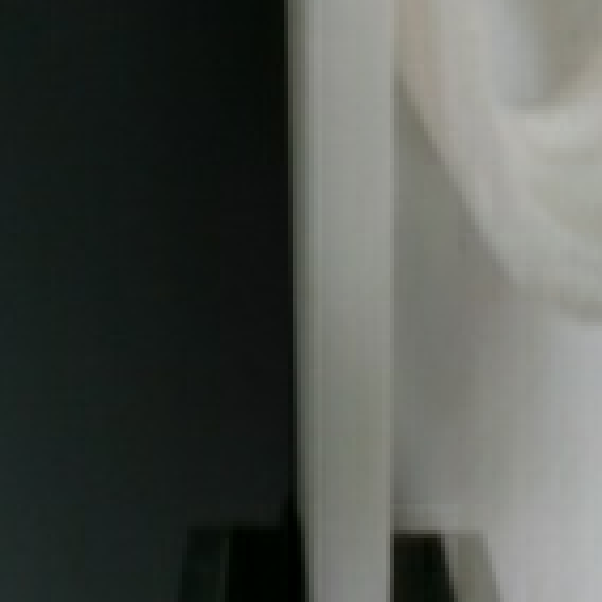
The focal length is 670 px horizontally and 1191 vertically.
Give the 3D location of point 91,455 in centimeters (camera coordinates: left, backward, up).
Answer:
(3.8, -12.1, -1.6)

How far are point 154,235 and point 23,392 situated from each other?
2.9 centimetres

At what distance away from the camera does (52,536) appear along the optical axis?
0.124m

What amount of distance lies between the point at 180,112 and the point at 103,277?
21 mm

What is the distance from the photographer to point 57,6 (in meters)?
0.105

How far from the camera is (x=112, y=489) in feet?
0.401

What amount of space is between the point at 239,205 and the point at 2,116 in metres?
0.040

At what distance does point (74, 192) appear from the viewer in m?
0.111

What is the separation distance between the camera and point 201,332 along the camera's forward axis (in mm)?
117

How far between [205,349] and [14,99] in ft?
0.128

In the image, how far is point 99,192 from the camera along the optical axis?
0.111 meters

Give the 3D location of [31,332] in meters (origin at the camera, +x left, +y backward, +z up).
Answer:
(0.047, -0.116, -0.003)

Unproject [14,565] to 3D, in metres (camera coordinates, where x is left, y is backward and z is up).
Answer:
(0.053, -0.125, -0.027)

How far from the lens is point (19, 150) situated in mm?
110

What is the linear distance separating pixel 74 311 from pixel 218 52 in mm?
36

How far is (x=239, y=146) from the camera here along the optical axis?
11.0 centimetres

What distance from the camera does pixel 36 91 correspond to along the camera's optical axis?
0.354ft

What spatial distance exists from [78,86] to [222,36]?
24 millimetres
